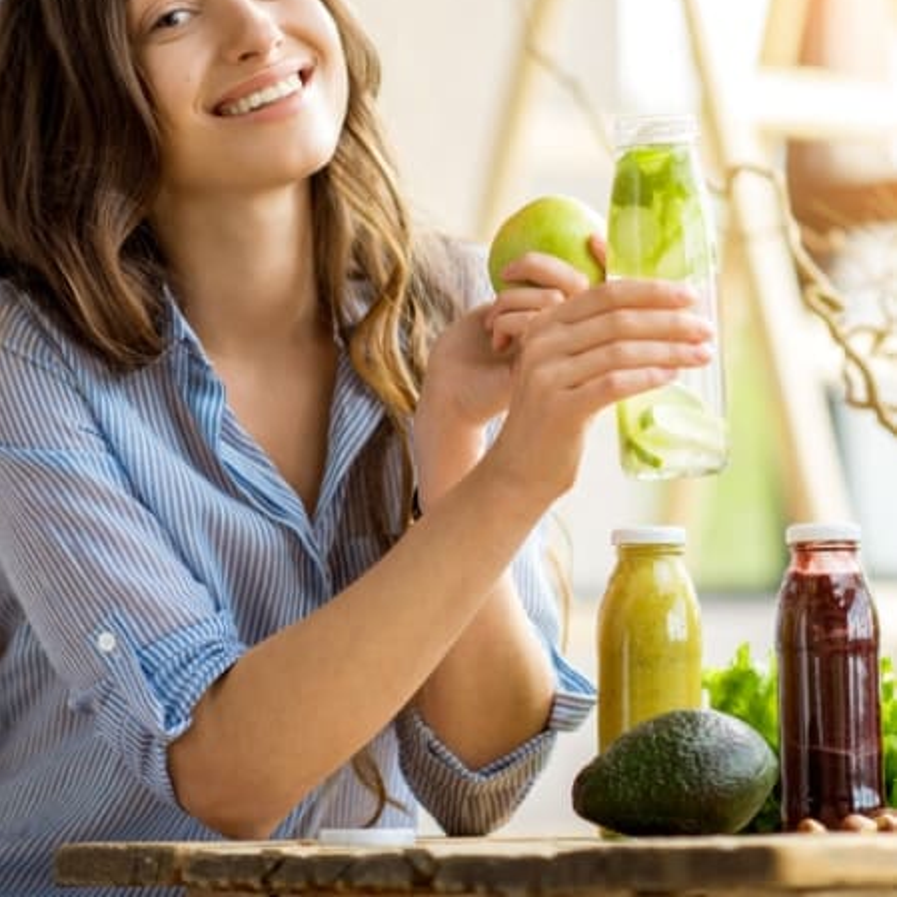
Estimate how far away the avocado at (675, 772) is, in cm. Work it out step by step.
Edge pixels: (574, 778), (777, 778)
True size: about 10.9 cm
Apparent size = 777 - 574 = 203 px
Focal length: about 4020 px
Distance from the camera = focal length * true size / apparent size = 4020 * 10.9 / 203 = 215.9 cm
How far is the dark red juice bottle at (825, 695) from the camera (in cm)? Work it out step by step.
Edge pixels: (825, 525), (834, 828)
True size: about 17.1 cm
Apparent size = sqrt((834 - 825)^2 + (828 - 525)^2) = 303 px
Distance from the camera = focal length * true size / apparent size = 4020 * 17.1 / 303 = 226.9 cm
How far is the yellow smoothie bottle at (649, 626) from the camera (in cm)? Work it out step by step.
Edge pixels: (648, 526), (648, 721)
True size: about 11.5 cm
Apparent size = 721 - 526 = 195 px
Distance from the camera = focal length * true size / apparent size = 4020 * 11.5 / 195 = 237.1 cm
